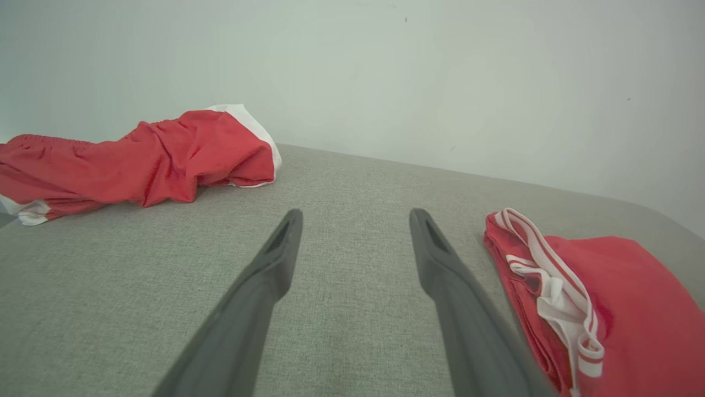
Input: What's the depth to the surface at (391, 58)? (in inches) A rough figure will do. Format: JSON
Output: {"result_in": 22}
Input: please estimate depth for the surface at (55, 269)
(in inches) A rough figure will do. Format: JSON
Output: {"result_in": 8}
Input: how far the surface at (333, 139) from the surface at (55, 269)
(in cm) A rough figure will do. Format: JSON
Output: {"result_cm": 53}
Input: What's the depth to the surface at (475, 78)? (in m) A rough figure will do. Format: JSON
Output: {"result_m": 0.57}
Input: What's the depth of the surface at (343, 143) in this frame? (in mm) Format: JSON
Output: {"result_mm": 649}
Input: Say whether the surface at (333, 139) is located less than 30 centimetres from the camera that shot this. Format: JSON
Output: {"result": false}
